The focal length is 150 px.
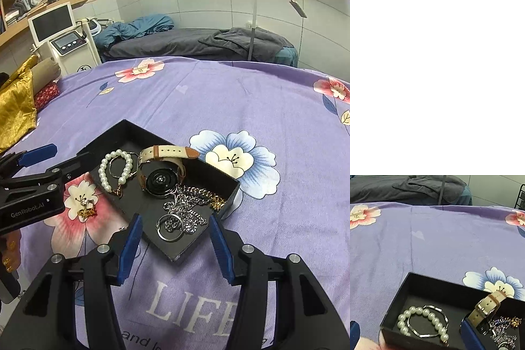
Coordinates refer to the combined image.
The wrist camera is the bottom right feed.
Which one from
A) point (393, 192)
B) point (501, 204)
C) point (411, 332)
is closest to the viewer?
point (411, 332)

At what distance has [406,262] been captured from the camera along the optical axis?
0.905ft

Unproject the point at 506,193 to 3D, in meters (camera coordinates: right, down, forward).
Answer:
(0.693, -0.673, 1.225)

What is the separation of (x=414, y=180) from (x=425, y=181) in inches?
2.41

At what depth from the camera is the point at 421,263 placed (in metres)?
0.282

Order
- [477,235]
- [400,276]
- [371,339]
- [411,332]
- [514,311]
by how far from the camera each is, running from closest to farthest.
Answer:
1. [371,339]
2. [411,332]
3. [514,311]
4. [400,276]
5. [477,235]

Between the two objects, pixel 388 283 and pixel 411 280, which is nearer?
pixel 411 280

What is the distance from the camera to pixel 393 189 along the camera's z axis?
2.397 feet

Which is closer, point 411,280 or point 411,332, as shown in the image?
point 411,332

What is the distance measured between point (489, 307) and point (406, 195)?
2.418ft

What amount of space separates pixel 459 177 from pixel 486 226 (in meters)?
1.043

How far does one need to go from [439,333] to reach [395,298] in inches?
2.87

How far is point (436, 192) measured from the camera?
72.1cm

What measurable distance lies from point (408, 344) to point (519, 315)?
0.176 m

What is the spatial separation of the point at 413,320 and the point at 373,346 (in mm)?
64

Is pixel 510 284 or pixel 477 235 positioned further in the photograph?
pixel 477 235

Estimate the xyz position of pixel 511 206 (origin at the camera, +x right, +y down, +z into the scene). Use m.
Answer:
(0.754, -0.572, 1.284)

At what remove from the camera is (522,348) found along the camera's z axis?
16.5 centimetres

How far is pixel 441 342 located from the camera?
167mm

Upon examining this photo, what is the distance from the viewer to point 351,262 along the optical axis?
251 millimetres

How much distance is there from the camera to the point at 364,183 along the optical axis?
2.963 ft

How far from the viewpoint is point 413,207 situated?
49.4 centimetres

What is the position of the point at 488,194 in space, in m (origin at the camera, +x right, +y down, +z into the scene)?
(0.516, -0.660, 1.278)
